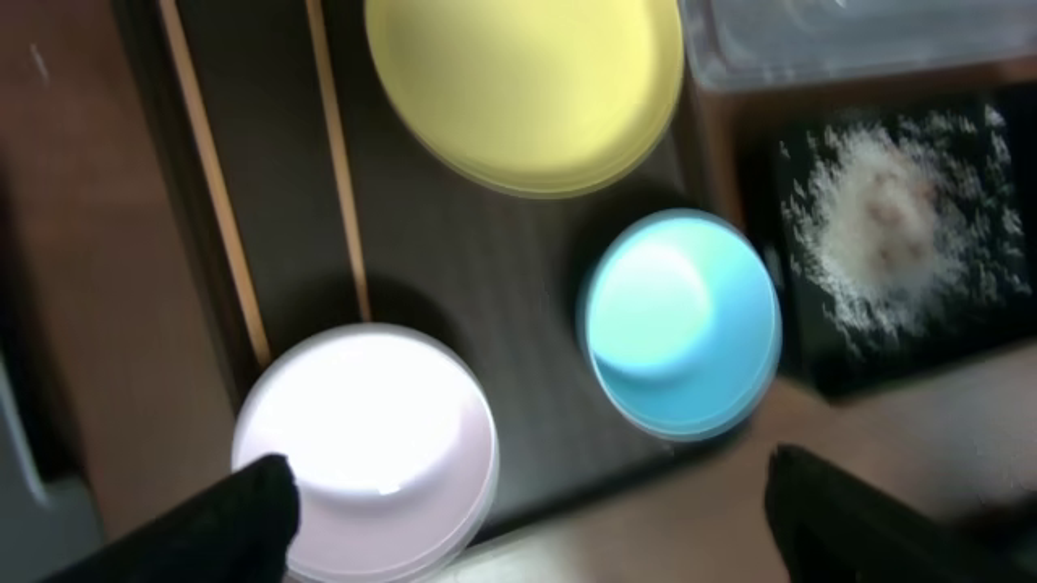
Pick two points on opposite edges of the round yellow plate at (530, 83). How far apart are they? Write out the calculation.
Real size ≈ 16.9 cm
Edge pixels: (389, 98), (676, 98)
Size in pixels = 676 - 389 = 287 px
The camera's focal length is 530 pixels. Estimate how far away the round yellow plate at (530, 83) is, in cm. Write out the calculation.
Distance from the camera = focal length × real size / size in pixels = 530 × 16.9 / 287 = 31.2 cm
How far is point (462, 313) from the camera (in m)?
0.30
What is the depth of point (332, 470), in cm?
28.3
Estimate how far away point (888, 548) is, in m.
0.06
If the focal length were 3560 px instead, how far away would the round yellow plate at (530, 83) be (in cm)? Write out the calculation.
Distance from the camera = focal length × real size / size in pixels = 3560 × 16.9 / 287 = 209.6 cm
